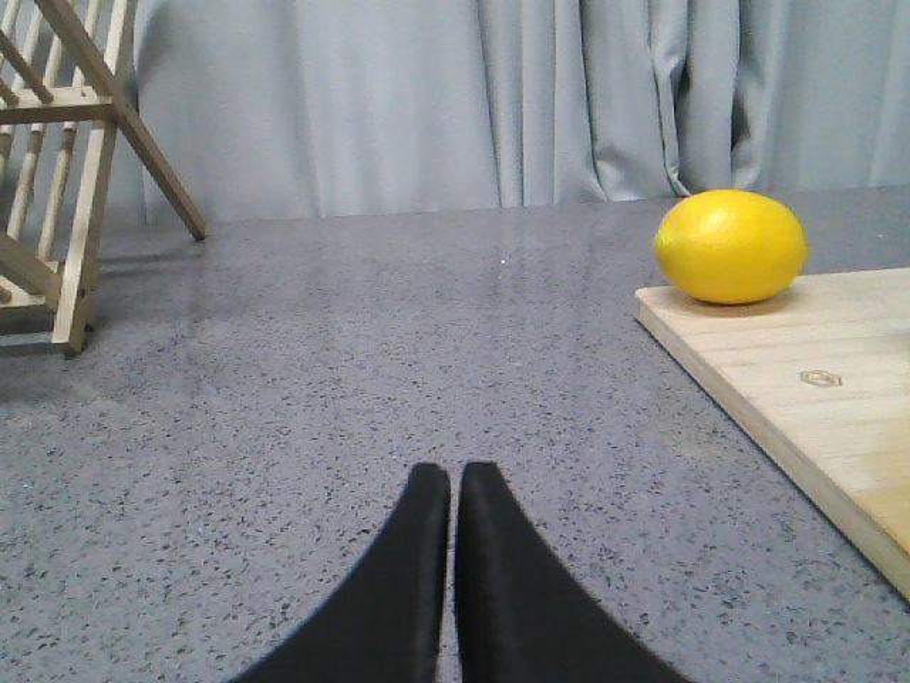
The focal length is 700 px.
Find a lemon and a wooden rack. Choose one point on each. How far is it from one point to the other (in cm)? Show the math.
Lemon: at (731, 246), depth ≈ 37.1 cm
Wooden rack: at (66, 171), depth ≈ 50.0 cm
Offset across the image ≈ 42.5 cm
Depth offset = 50.0 − 37.1 = 12.9 cm
Total distance = √(offset across the image² + depth offset²) = √(42.5² + 12.9²) = 44.4 cm
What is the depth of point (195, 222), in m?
0.67
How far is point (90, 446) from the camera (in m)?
0.33
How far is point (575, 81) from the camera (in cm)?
71.6
